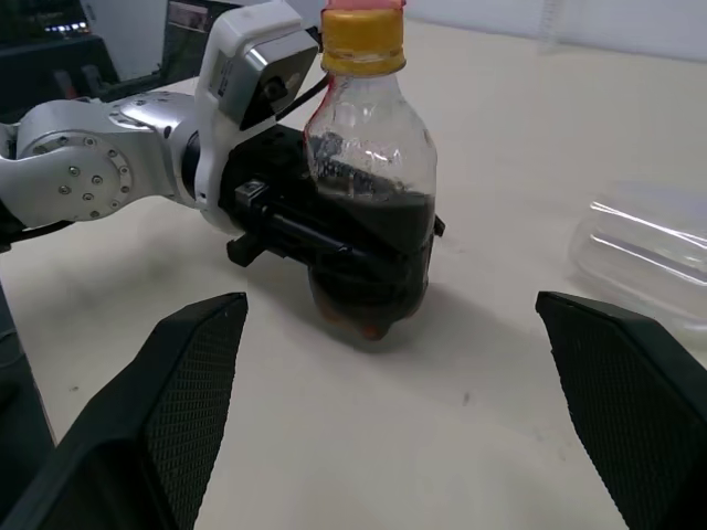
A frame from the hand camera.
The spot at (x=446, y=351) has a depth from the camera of 24.2 centimetres.
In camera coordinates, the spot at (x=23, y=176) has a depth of 21.4 centimetres.
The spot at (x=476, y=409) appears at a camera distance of 21.4 centimetres.
